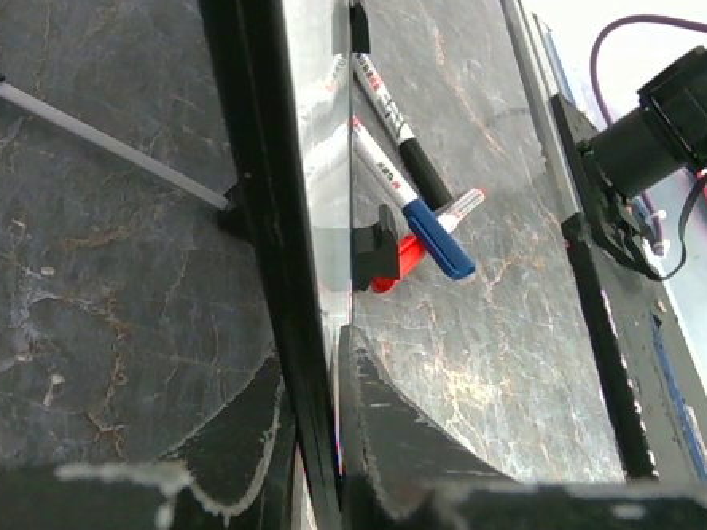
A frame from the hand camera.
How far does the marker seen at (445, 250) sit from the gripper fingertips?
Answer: around 167 mm
